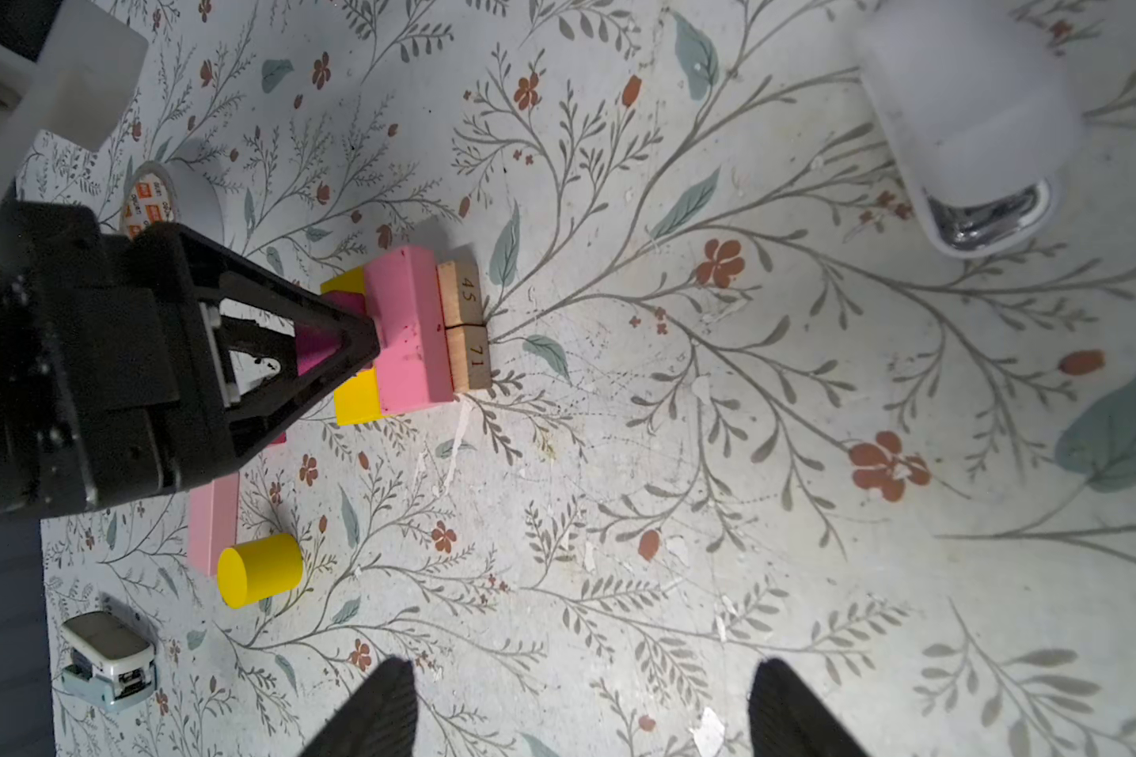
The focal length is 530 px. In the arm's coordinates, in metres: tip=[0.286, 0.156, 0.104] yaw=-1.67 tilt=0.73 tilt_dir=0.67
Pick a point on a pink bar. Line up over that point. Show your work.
Pink bar: pixel (413, 370)
Spot straight below the gripper: (731, 554)
Offset right in the picture ≈ -0.113 m
Offset up in the picture ≈ 0.059 m
Picture right, in the arm's axes = (cos(yaw), sin(yaw)) = (cos(-1.67), sin(-1.67)) = (-0.099, -0.995)
Picture up, in the arm's axes = (-sin(yaw), cos(yaw)) = (0.995, -0.099)
Move = offset right · picture right + offset up · picture up = -0.113 · (-0.099, -0.995) + 0.059 · (0.995, -0.099) = (0.070, 0.107) m
Goal = tip + move = (0.286, 0.156) + (0.070, 0.107) = (0.356, 0.263) m
Length of the move = √(0.070² + 0.107²) = 0.128 m
Lined up already (within 0.02 m)? 0.128 ≥ 0.02, so no
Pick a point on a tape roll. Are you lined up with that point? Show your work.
Tape roll: pixel (176, 195)
Spot straight below the gripper: (731, 554)
Offset right in the picture ≈ -0.322 m
Offset up in the picture ≈ 0.165 m
Picture right, in the arm's axes = (cos(yaw), sin(yaw)) = (cos(-1.67), sin(-1.67)) = (-0.099, -0.995)
Picture up, in the arm's axes = (-sin(yaw), cos(yaw)) = (0.995, -0.099)
Move = offset right · picture right + offset up · picture up = -0.322 · (-0.099, -0.995) + 0.165 · (0.995, -0.099) = (0.196, 0.304) m
Goal = tip + move = (0.286, 0.156) + (0.196, 0.304) = (0.482, 0.460) m
Length of the move = √(0.196² + 0.304²) = 0.362 m
Lined up (within 0.02 m)? 0.362 ≥ 0.02, so no
